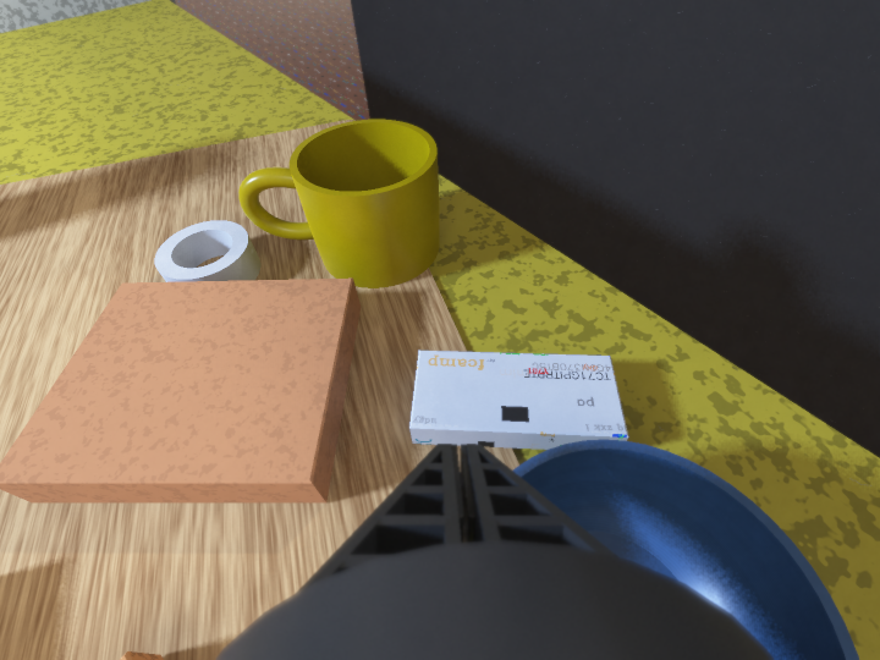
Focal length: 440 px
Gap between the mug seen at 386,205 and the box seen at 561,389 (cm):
5.7
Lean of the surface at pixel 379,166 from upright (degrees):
1
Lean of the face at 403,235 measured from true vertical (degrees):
1
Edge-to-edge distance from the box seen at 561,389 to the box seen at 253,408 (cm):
3.1
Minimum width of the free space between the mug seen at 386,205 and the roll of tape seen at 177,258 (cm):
0.7
